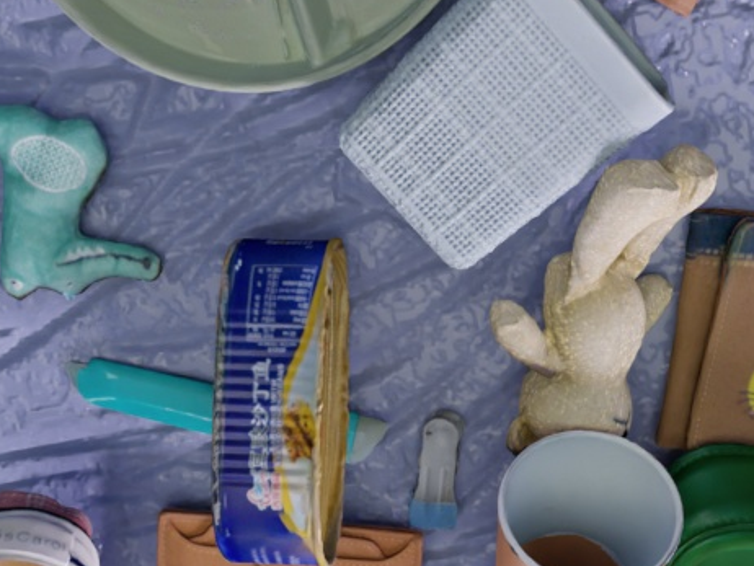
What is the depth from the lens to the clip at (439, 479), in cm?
72.0
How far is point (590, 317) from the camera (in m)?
0.610
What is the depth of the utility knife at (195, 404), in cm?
71.7
